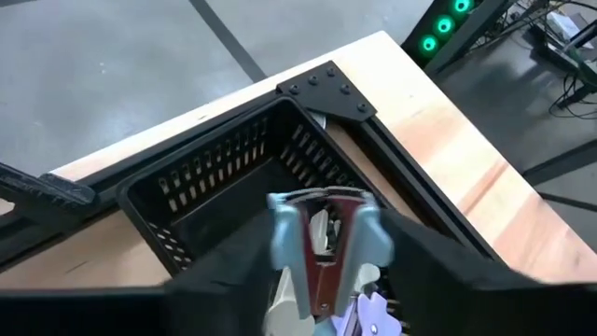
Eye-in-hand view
Is the arm lined up on the black basket at (215, 187), give or take 4.4 cm? (yes/no)
No.
20 cm forward along the gripper axis — would that still leave it short of the black basket at (215, 187)? (yes/no)
No.
